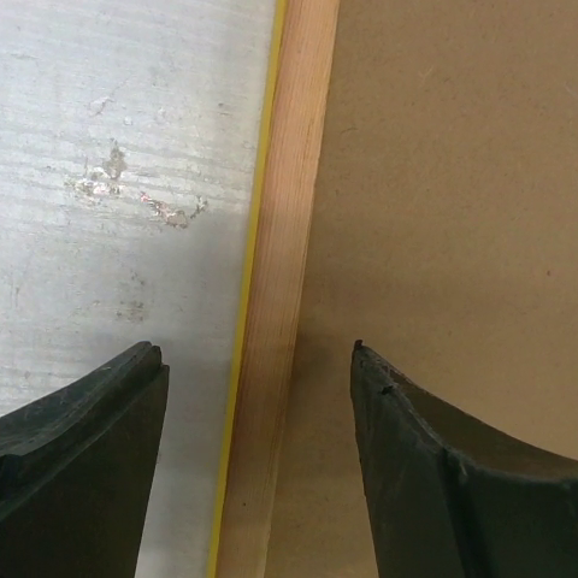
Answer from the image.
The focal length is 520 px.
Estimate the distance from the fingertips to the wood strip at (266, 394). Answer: around 0.016 meters
